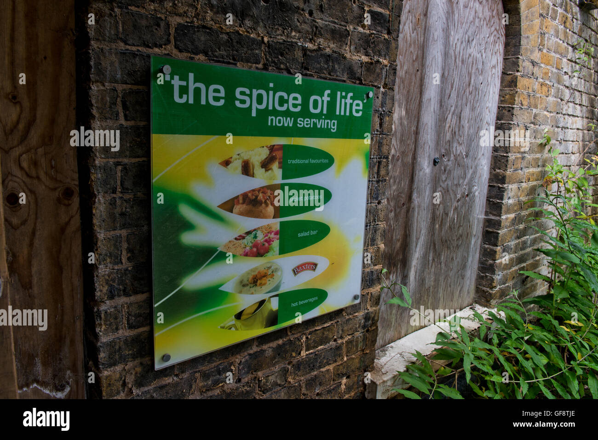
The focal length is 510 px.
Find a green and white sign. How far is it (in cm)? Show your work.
Location: (251, 202)
Edges: (225, 346), (275, 73)
Size in pixels = √((275 − 225)² + (346 − 73)²) = 278 px
Real size ≈ 71.0 cm
Distance from the camera = focal length × real size ÷ size in pixels = 510 × 71.0 ÷ 278 = 130.3 cm
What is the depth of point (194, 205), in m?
1.219
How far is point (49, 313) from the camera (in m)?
1.187
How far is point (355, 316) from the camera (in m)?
1.647
